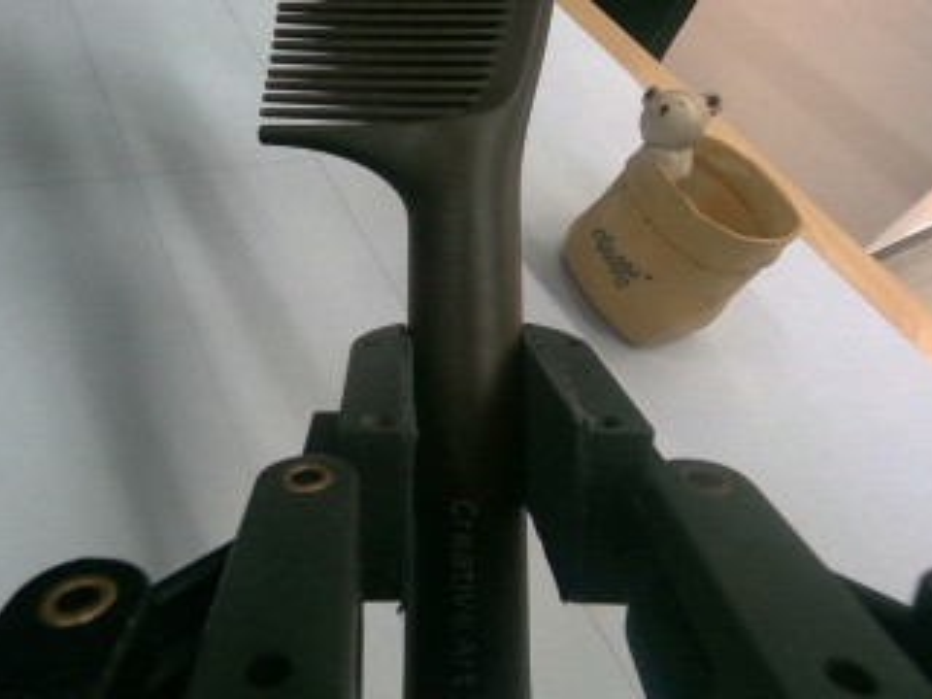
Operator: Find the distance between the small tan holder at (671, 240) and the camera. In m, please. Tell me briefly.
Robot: The estimated depth of the small tan holder at (671, 240) from the camera is 0.271 meters.
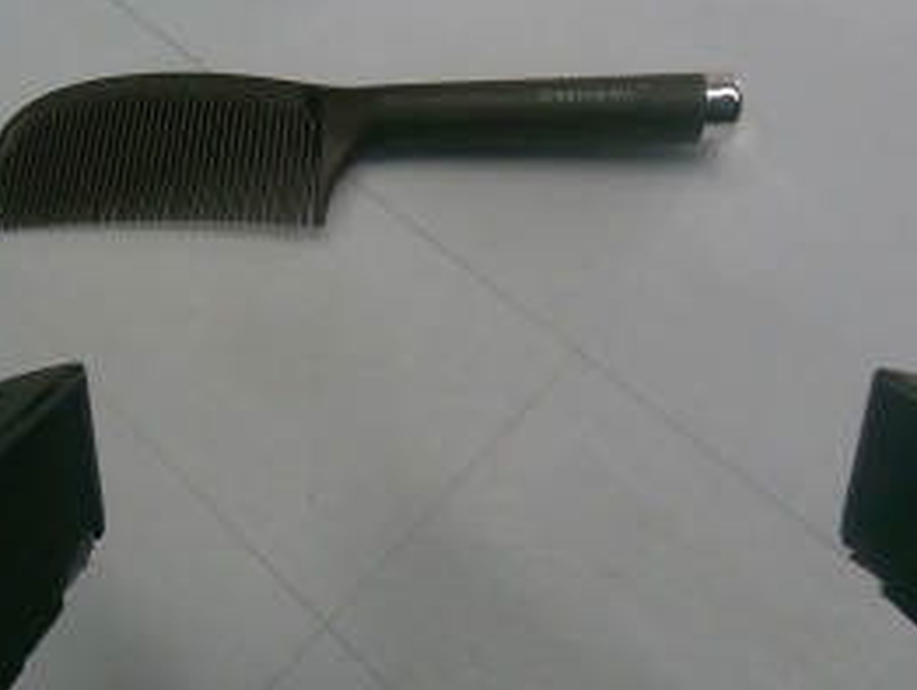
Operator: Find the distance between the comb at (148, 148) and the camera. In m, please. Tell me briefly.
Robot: The estimated depth of the comb at (148, 148) from the camera is 0.225 meters.
